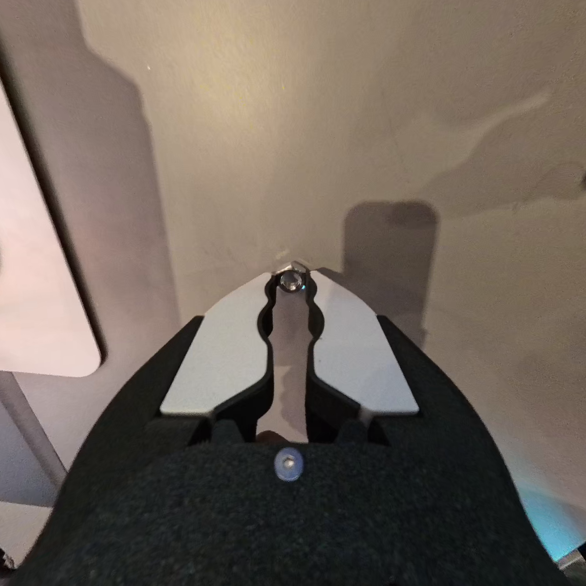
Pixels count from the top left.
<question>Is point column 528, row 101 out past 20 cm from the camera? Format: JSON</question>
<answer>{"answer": false}</answer>
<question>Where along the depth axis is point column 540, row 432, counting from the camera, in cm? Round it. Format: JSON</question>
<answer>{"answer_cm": 20}</answer>
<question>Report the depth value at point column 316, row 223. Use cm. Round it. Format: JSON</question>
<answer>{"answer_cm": 13}</answer>
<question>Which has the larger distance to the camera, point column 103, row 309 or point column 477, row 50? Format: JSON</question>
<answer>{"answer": "point column 103, row 309"}</answer>
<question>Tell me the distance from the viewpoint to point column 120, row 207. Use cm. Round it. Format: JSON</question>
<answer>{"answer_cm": 14}</answer>
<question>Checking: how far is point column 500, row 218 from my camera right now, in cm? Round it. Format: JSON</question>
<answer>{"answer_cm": 13}</answer>
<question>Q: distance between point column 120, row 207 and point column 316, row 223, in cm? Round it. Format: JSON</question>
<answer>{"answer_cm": 11}</answer>
